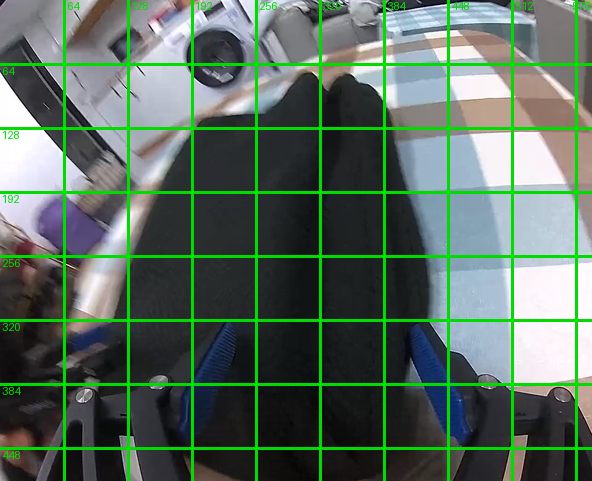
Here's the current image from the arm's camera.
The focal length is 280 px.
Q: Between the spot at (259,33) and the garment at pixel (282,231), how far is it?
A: Straight line: 183 cm.
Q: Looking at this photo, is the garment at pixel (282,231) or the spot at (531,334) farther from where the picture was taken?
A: The farther one is the garment at pixel (282,231).
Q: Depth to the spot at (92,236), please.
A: About 135 cm from the camera.
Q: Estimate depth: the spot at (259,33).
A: It's about 142 cm away.
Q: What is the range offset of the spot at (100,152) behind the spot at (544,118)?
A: Close to 237 cm.
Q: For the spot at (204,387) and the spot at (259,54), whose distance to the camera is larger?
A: The spot at (259,54) is the farther one.
